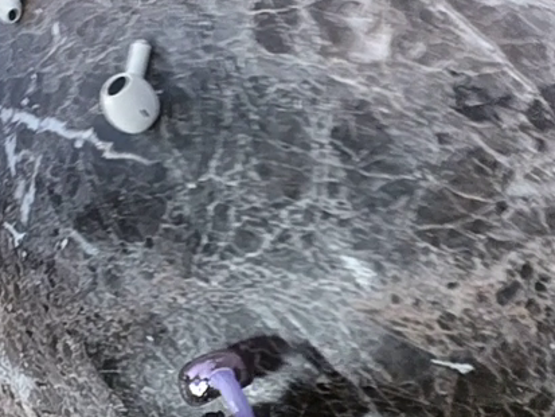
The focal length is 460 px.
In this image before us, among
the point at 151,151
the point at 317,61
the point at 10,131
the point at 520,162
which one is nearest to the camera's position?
the point at 520,162

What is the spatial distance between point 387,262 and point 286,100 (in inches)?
1.83

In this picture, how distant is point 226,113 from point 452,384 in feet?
0.283

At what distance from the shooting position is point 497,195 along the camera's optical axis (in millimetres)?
87

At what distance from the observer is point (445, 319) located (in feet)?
0.295

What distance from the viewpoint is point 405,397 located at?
9.2 cm

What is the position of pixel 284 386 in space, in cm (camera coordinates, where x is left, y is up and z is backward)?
(-0.2, -4.3, -10.6)

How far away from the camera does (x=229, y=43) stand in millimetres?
122

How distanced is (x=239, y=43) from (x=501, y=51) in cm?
6.8

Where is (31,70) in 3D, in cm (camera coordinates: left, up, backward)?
(10.5, 5.9, -17.3)

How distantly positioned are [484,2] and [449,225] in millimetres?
51

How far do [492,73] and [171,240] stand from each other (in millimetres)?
92

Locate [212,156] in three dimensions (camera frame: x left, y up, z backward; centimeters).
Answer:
(1.7, 1.4, -12.1)

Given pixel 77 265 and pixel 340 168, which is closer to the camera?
pixel 340 168

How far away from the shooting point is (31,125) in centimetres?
16.7

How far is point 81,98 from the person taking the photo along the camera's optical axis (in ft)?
0.500

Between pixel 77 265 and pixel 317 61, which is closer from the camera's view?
pixel 317 61

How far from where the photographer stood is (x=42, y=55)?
170 mm

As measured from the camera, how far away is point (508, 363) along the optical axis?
82mm

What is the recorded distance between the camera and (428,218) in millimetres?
94

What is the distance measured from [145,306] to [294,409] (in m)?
0.053

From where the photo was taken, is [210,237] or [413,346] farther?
[210,237]

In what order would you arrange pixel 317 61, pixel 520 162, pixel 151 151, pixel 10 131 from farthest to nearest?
pixel 10 131, pixel 151 151, pixel 317 61, pixel 520 162
